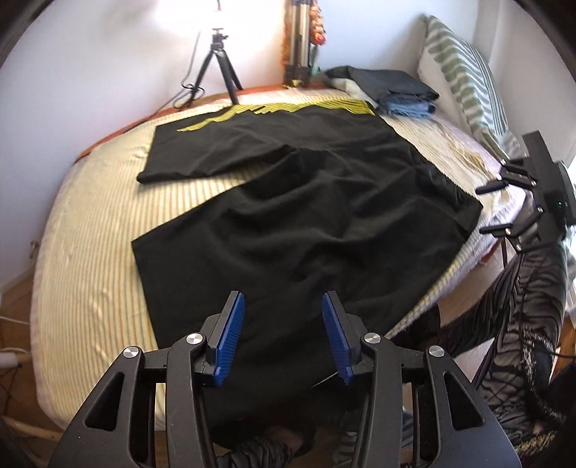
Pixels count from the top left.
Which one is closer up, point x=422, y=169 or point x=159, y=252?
Point x=159, y=252
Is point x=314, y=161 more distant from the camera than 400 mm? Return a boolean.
False
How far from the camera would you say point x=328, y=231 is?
About 213 mm
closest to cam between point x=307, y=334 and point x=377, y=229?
Point x=307, y=334
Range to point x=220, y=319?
About 90 mm
